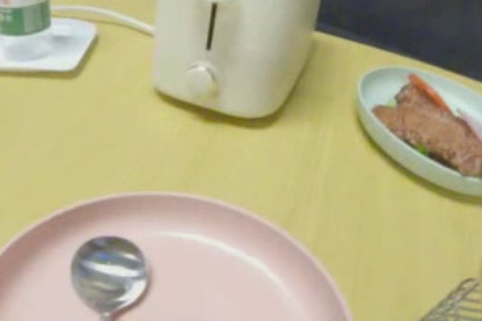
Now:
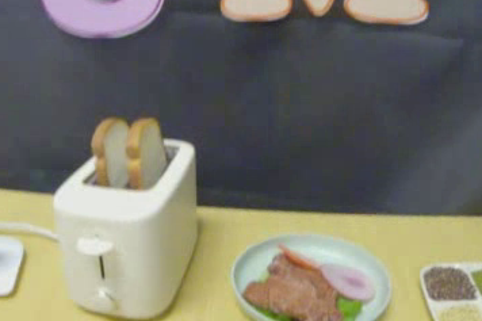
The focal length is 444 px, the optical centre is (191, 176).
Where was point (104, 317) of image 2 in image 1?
[193, 110]
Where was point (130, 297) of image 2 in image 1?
[237, 82]
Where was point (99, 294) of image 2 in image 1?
[198, 69]
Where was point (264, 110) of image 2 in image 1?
out of view
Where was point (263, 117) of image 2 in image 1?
out of view
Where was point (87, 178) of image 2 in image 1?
out of view
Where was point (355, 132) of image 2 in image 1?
out of view
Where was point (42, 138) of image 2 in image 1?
out of view
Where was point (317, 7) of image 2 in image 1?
out of view
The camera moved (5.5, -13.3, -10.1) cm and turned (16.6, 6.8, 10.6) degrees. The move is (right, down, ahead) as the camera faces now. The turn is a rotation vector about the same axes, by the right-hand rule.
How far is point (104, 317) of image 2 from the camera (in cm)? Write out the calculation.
Same point in image 1: (193, 110)
Lens distortion: too large to triangulate
Depth by eye ≈ 49.8 cm
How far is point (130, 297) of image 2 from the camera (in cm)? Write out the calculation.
Same point in image 1: (237, 82)
Lens distortion: too large to triangulate
Depth by eye ≈ 47.5 cm
